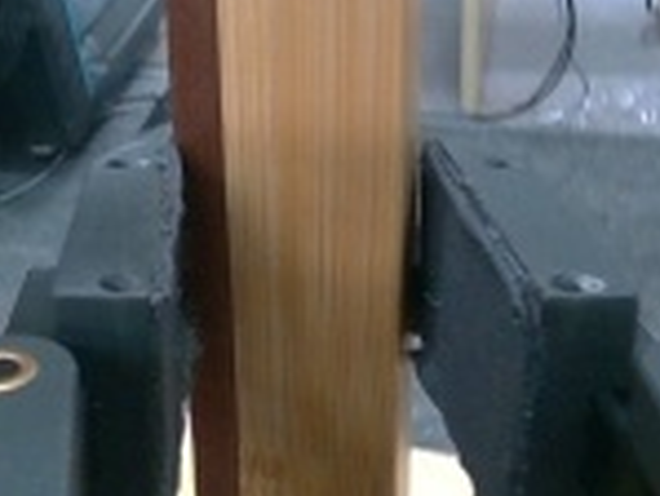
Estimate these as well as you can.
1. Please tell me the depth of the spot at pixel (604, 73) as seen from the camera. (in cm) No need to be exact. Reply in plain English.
As far as I can tell, the spot at pixel (604, 73) is 169 cm from the camera.
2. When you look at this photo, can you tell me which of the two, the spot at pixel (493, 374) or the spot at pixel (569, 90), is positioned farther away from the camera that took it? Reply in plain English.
Of the spot at pixel (493, 374) and the spot at pixel (569, 90), the more remote from the camera is the spot at pixel (569, 90).
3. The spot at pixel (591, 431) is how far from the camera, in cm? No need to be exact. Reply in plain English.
Relative to the camera, the spot at pixel (591, 431) sits at a depth of 8 cm.
